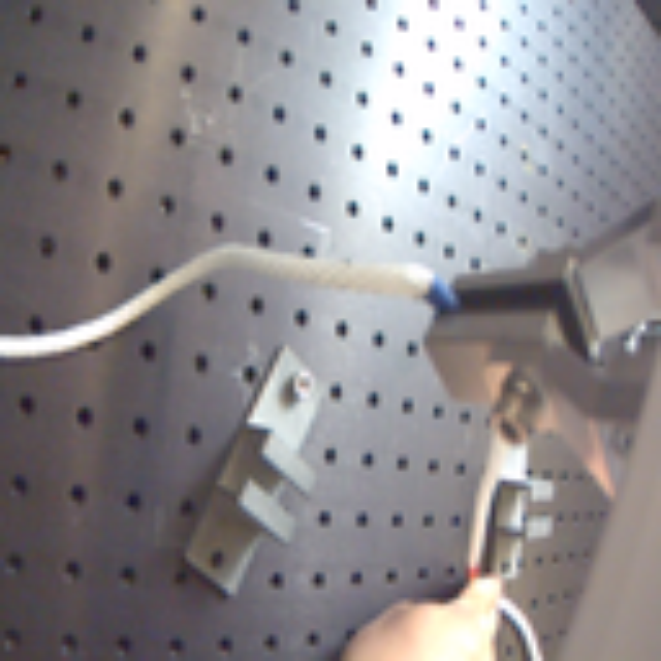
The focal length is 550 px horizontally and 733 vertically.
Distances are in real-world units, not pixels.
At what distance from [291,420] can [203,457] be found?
0.044 metres

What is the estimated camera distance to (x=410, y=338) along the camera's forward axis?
0.999 ft

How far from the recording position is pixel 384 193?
0.973 feet

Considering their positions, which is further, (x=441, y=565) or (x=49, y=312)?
(x=441, y=565)

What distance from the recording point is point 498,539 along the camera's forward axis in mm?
331

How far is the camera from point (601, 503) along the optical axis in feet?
1.405

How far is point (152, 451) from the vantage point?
0.724 ft

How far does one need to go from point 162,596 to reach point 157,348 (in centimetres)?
8.2

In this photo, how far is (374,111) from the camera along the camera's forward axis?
29.4 centimetres

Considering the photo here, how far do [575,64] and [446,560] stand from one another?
33.7 cm

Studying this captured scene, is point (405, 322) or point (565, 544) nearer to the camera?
point (405, 322)

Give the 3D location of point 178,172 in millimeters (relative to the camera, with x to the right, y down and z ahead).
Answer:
(-70, -54, 230)

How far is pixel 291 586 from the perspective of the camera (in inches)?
10.14

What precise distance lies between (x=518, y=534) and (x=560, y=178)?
212 mm

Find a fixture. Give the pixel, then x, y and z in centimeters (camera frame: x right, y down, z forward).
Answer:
[260, 477], at (-3.3, 4.8, 23.7)

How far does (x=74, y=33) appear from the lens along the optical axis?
20.2 centimetres

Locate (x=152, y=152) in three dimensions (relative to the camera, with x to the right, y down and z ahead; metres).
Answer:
(-0.080, -0.060, 0.223)

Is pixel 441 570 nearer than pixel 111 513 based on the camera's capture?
No
